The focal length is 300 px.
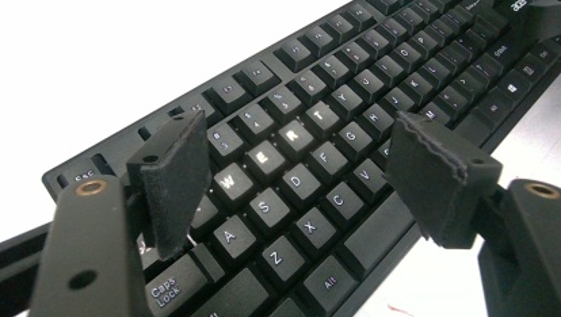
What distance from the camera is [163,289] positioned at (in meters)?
0.108

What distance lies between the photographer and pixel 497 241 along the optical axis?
6.9 centimetres

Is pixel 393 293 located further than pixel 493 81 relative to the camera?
No

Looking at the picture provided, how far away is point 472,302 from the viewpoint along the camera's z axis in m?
0.137

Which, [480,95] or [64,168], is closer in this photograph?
[64,168]

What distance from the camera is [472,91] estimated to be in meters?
0.172

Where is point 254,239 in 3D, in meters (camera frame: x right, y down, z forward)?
(-0.011, 0.033, 0.119)

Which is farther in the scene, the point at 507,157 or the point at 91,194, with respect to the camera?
the point at 507,157

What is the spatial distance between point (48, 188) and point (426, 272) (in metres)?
0.173

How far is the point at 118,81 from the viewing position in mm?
167

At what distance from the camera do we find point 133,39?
0.183 metres

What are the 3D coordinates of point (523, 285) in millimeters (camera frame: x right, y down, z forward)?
(47, 25, 57)

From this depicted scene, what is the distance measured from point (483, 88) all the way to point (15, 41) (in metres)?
0.278

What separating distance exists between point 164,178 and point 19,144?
0.122 meters

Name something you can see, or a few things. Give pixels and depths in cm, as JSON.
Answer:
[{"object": "white tabletop", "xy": [126, 44], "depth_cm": 18.1}, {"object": "black keyboard", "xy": [344, 84], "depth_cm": 16.0}]

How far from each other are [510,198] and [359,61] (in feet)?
0.390

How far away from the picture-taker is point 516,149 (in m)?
0.182

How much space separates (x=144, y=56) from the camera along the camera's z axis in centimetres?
17.8
